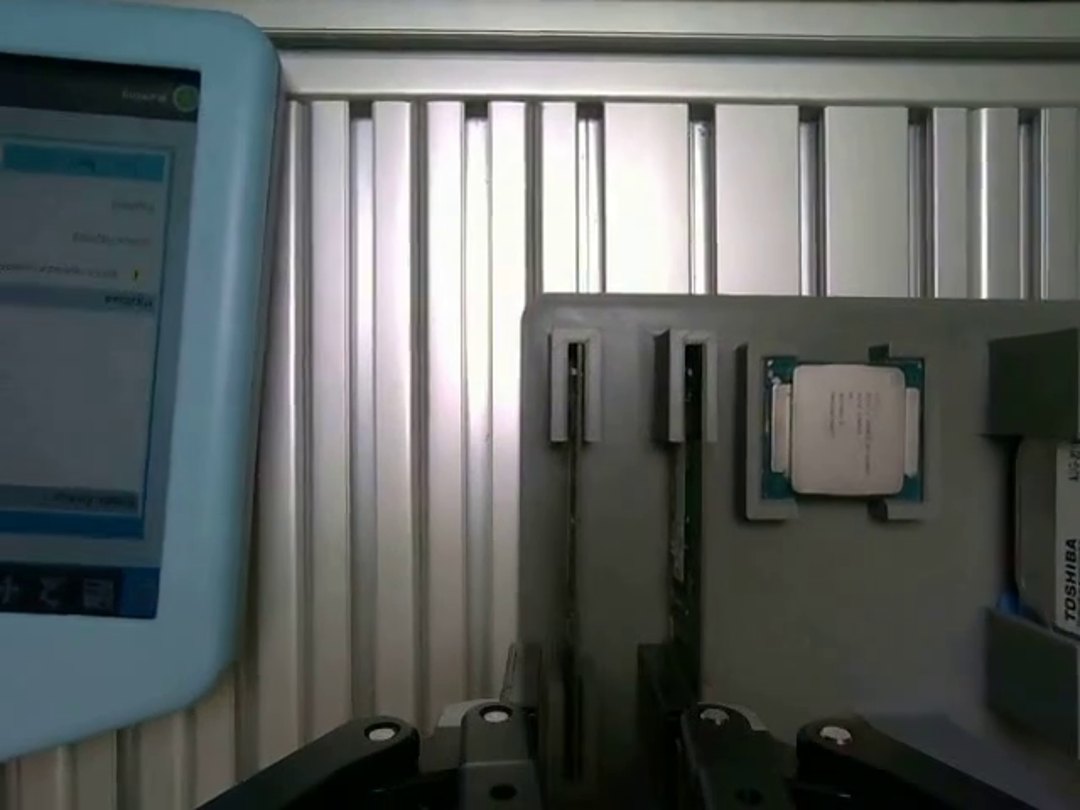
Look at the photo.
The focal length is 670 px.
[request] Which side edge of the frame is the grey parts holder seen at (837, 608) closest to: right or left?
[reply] right
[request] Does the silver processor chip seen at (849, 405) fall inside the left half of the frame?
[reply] no
